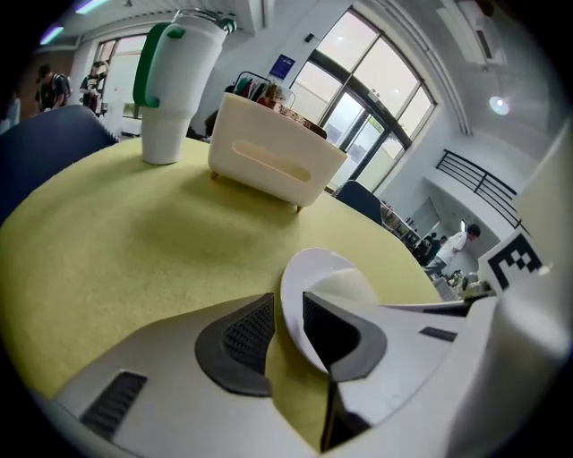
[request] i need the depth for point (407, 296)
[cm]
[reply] It's 24.6 cm away.
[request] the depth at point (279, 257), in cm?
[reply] Roughly 15.8 cm.
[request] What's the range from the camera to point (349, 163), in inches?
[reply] Somewhere near 125.6 in.
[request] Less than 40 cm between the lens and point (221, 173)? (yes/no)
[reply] Yes.
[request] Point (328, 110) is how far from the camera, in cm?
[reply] That's 234.0 cm.
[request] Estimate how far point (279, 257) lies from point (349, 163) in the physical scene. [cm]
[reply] About 384.2 cm.
